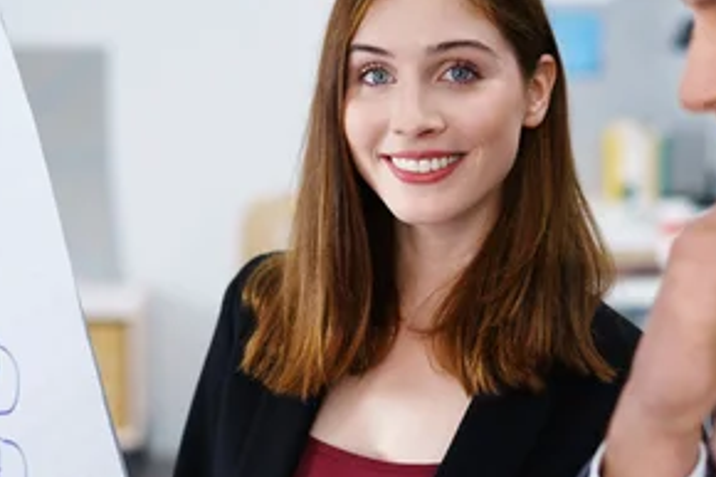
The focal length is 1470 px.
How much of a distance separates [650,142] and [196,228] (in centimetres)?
138

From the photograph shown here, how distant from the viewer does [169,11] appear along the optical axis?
4382 millimetres

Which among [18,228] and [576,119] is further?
[576,119]

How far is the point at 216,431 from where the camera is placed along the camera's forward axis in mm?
1604

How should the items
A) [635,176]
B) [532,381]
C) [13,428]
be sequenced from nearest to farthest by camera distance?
1. [13,428]
2. [532,381]
3. [635,176]

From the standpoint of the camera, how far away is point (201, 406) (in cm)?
164

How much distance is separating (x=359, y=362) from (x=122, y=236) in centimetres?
300

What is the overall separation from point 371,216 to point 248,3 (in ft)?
9.31

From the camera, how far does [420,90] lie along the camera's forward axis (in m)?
1.49

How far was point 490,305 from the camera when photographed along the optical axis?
153 cm

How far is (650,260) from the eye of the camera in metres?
3.87

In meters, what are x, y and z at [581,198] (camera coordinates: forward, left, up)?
(1.63, -0.25, 0.04)

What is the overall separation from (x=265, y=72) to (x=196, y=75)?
21cm

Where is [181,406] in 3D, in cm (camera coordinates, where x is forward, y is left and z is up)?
(455, 55, -52)

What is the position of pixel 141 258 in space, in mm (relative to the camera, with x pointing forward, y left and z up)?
(4479, 657, -60)

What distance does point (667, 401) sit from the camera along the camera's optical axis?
102cm

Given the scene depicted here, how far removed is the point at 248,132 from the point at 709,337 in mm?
3478

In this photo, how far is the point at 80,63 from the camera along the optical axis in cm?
442

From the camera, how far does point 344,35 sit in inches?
60.4

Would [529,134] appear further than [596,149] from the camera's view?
No

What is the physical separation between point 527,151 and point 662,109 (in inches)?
118

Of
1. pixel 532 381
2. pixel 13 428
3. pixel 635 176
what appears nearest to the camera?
pixel 13 428
